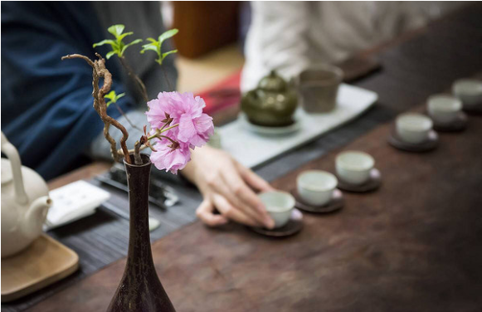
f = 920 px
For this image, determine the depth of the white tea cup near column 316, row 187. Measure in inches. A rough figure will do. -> around 60 in
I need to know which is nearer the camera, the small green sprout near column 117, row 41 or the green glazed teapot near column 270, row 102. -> the small green sprout
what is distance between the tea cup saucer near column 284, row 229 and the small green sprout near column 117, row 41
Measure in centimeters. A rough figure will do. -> around 46 cm
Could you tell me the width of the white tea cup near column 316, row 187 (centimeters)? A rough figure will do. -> around 6 cm
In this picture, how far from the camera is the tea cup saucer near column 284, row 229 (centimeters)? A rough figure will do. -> around 145 cm
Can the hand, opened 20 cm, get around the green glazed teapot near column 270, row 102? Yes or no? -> yes
